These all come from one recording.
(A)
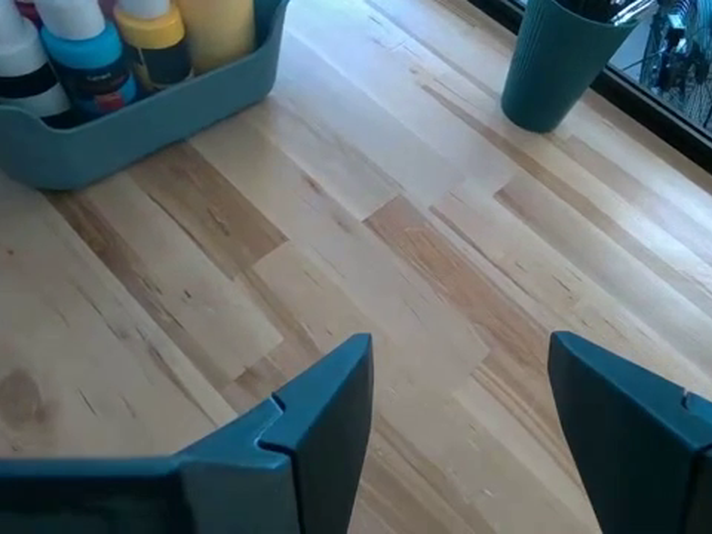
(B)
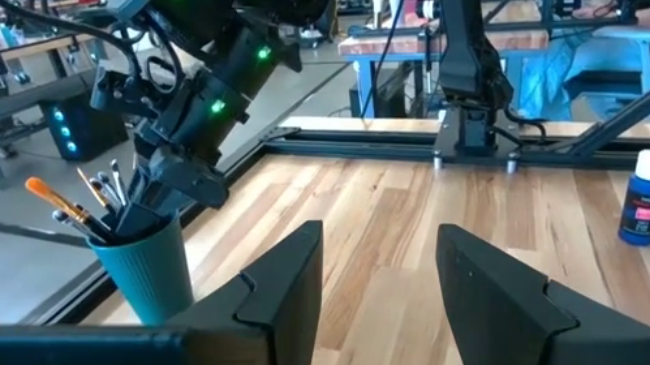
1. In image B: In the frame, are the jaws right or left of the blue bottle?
Left
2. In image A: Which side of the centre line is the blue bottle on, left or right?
Left
